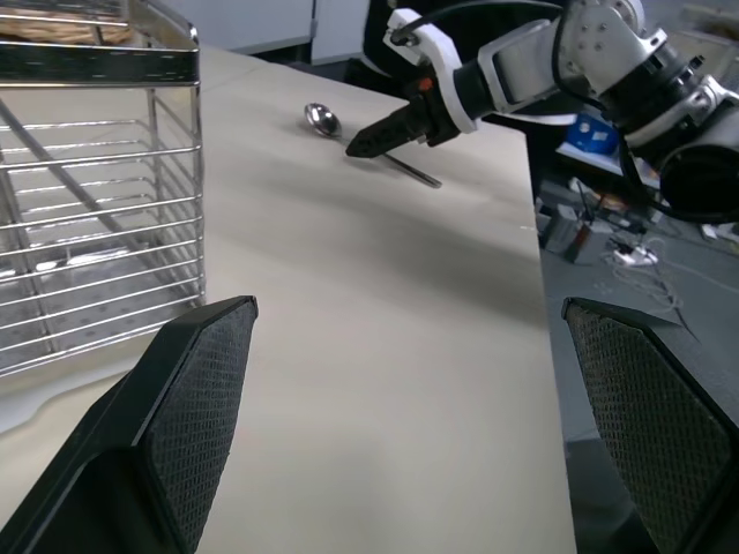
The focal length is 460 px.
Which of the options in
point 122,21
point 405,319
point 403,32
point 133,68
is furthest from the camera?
point 403,32

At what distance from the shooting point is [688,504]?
0.06m

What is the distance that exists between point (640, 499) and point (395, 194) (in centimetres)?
35.6

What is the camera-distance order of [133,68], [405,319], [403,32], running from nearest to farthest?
[133,68]
[405,319]
[403,32]

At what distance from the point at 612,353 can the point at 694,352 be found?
0.049 ft

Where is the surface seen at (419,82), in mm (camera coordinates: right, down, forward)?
(44, -168, 389)

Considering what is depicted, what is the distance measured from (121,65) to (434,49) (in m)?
0.29

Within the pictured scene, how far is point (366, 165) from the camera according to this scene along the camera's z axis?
448mm

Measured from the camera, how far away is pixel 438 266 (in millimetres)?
330

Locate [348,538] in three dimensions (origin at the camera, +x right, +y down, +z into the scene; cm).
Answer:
(-0.8, 9.6, 16.8)

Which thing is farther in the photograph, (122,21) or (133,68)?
(122,21)

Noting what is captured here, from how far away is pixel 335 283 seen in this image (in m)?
0.29

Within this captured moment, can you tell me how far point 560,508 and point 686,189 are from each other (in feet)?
0.80

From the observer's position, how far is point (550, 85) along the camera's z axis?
1.134 feet

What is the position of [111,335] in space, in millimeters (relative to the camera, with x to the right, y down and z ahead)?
(-115, 25, 203)

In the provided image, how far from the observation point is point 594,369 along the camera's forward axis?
9.1 centimetres

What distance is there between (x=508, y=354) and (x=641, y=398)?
0.20m

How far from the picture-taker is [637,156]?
13.15 inches

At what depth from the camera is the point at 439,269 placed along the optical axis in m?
0.33

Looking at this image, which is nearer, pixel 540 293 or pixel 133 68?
pixel 133 68

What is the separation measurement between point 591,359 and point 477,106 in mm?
325

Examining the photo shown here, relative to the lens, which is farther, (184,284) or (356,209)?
(356,209)

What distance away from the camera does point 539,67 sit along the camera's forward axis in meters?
0.34
